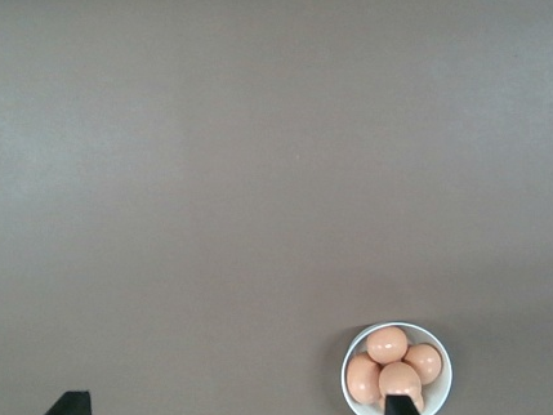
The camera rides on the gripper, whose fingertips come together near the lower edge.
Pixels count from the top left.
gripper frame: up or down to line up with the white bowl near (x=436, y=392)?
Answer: It's down in the gripper's frame.
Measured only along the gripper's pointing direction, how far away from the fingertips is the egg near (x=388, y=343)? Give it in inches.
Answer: Around 13.7 inches to go.
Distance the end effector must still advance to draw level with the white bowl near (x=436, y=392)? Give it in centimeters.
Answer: Roughly 35.2 centimeters ahead of the tips.
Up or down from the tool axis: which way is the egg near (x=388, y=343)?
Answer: Move down.
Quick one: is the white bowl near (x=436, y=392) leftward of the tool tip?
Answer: No
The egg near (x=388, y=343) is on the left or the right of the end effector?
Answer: Pretty sure it's right.
